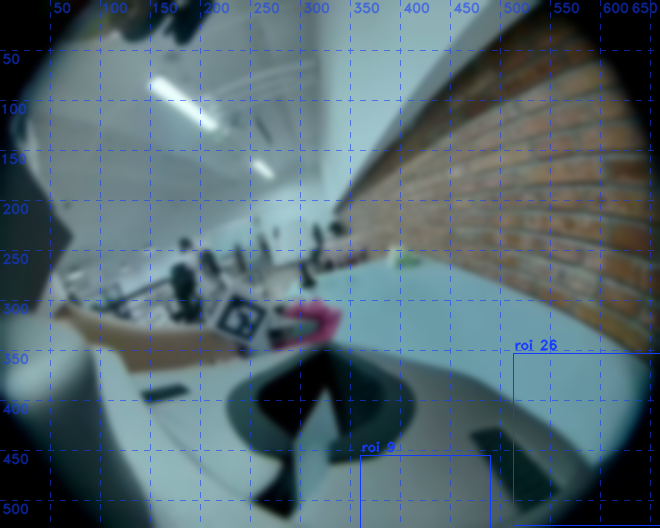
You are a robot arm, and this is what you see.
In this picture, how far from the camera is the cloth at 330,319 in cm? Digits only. 29
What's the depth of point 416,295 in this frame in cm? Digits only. 48
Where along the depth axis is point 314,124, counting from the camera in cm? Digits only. 236
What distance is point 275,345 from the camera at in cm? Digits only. 22
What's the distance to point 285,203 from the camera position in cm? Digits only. 445
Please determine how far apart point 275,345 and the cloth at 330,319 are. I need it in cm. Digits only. 11
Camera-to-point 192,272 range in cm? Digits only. 198
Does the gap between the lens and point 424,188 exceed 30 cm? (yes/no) yes
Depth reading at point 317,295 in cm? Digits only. 71
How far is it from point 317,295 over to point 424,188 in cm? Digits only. 73
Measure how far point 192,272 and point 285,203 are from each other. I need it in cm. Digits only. 325
